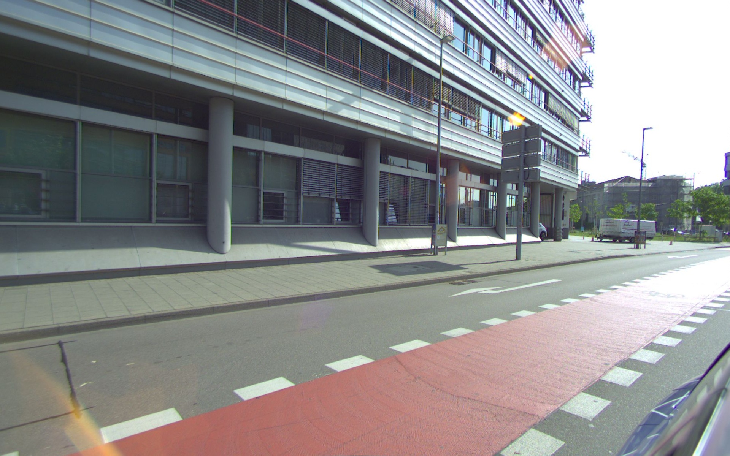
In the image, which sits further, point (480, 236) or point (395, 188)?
point (480, 236)

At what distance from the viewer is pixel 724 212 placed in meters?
43.2

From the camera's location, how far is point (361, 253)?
13503 millimetres

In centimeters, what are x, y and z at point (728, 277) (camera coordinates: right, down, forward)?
(1124, 160, 1151)

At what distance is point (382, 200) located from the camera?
15.7m

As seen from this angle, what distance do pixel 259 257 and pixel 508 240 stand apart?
1688cm

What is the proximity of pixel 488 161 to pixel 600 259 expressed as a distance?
6.86 metres

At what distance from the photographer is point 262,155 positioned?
1144 centimetres

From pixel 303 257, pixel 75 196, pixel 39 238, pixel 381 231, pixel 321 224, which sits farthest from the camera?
pixel 381 231

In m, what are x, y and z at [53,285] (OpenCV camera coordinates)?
(-5.67, 1.11, 6.98)

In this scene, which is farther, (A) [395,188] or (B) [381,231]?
(A) [395,188]

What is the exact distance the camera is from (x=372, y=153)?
14.1m

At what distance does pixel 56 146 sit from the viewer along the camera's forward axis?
27.0 ft

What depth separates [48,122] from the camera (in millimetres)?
8098

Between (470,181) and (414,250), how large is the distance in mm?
7059

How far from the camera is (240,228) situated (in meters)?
10.9

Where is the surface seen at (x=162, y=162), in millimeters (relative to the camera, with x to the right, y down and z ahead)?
(-5097, -1512, 9713)

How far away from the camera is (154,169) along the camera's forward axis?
9.27 metres

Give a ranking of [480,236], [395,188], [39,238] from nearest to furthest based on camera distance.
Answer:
[39,238] < [395,188] < [480,236]

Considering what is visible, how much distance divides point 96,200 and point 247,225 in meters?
3.71

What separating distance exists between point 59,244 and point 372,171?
944 centimetres

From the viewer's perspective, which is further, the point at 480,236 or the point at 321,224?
the point at 480,236

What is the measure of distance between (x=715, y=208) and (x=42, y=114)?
58.9 metres
